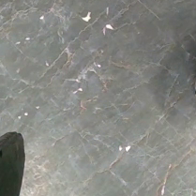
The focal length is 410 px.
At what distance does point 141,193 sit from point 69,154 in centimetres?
8.6

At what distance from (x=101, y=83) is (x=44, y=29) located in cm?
8.1

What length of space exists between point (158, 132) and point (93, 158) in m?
0.074

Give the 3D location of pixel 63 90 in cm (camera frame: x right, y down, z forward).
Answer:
(-3.5, -0.8, 42.7)

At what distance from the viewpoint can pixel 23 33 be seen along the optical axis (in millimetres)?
426

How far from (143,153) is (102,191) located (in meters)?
0.058

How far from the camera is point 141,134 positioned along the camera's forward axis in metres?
0.429

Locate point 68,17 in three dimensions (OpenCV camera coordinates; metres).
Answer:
(-0.029, -0.084, 0.427)

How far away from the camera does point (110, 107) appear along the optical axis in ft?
1.405

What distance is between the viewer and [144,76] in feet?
1.407

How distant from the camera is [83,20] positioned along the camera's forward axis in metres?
0.427

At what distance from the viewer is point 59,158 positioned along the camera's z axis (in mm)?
427

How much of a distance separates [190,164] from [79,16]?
0.197 meters

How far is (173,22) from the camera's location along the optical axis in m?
0.430

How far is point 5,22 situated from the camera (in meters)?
0.425

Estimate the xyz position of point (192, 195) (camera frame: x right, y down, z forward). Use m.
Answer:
(0.102, 0.105, 0.430)

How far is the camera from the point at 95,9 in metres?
0.428
